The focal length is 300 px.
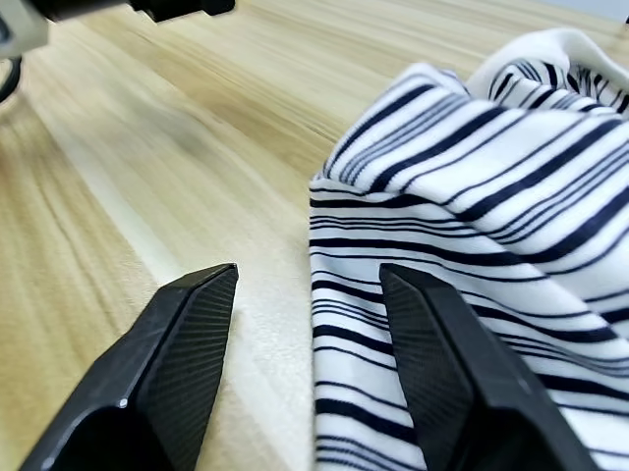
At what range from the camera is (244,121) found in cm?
19.4

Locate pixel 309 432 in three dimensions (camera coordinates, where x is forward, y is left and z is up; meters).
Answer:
(0.079, 0.001, -0.048)

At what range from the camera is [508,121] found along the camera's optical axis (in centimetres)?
8.5

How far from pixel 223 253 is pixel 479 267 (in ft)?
0.301

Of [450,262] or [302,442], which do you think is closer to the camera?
[302,442]

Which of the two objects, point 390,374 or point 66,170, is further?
point 66,170

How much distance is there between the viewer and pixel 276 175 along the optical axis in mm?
156

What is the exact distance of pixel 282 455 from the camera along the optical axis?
75 mm

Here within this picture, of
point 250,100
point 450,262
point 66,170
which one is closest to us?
point 450,262

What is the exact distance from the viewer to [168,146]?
6.69 inches

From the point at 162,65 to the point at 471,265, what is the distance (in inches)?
11.11

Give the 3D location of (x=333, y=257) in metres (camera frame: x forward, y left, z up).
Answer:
(0.116, -0.007, -0.002)

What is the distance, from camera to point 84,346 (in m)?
0.094

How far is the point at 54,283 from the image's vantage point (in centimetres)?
10.9

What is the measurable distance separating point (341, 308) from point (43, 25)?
0.610ft

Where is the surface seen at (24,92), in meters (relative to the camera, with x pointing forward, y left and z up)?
(0.205, 0.205, 0.113)

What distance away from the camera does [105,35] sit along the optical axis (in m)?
0.292

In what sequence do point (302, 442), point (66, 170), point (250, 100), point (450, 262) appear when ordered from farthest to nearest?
point (250, 100) → point (66, 170) → point (450, 262) → point (302, 442)

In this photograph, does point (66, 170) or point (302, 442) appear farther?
point (66, 170)

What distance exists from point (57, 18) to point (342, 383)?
8.00 inches

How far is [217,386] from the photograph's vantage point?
0.085 m
